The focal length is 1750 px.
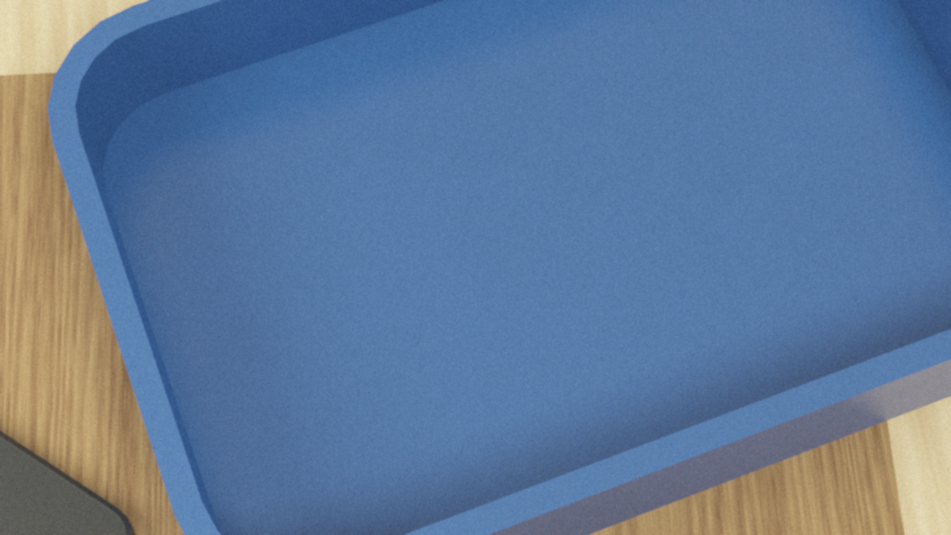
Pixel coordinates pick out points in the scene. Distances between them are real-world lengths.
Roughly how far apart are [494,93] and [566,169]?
33mm

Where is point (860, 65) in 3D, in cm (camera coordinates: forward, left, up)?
(53.1, -11.7, 6.2)

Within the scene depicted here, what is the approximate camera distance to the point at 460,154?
519 millimetres

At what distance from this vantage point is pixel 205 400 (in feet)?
1.605

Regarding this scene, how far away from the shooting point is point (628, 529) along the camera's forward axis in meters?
0.478

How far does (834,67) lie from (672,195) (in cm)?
6.7

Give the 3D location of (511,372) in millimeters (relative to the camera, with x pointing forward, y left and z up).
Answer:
(492, -10, -30)

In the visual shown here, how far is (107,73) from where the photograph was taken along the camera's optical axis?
499mm

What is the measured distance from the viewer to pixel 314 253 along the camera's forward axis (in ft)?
1.663

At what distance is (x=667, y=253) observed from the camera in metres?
0.507

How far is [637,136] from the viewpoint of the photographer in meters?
0.522

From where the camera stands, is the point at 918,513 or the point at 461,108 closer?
the point at 918,513

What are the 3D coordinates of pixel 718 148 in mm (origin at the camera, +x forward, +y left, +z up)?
(520, -72, 35)

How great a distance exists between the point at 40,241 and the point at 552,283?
150 mm

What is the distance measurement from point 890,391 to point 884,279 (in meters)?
0.053

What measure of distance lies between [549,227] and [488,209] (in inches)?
0.74

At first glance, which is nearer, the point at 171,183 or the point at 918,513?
the point at 918,513

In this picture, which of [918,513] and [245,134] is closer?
[918,513]

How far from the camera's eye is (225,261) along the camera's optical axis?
506 millimetres

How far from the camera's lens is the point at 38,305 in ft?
1.653

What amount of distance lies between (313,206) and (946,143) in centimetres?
18.9
